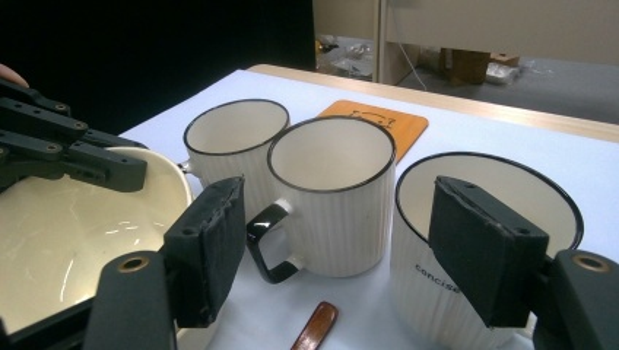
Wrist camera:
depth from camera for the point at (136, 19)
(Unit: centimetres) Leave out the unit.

110

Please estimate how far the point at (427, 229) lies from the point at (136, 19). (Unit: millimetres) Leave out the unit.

1257

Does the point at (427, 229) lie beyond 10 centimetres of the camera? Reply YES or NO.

YES

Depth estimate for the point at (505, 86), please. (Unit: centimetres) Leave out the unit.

185

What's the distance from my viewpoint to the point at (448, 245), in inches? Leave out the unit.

3

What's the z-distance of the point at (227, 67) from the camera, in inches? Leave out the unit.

60

